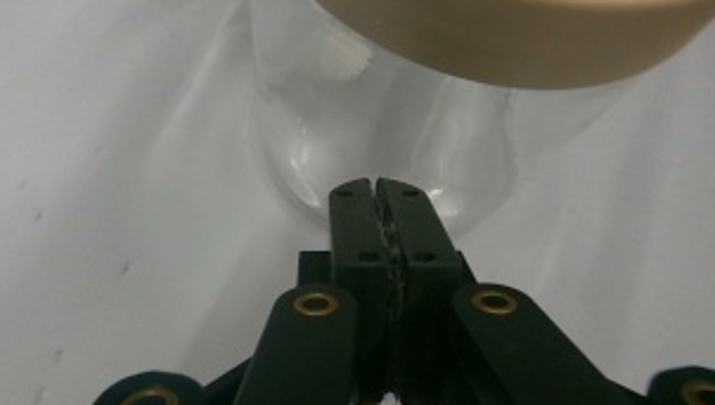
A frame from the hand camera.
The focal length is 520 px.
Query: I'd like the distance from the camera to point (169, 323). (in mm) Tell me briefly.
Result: 126 mm.
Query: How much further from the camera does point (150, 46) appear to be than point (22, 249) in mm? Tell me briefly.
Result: Around 30 mm deeper.
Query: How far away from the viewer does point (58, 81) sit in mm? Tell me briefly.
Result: Depth: 147 mm.
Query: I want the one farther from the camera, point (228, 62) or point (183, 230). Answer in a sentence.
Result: Point (228, 62) is deeper.
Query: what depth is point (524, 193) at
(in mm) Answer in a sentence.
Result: That's 158 mm.
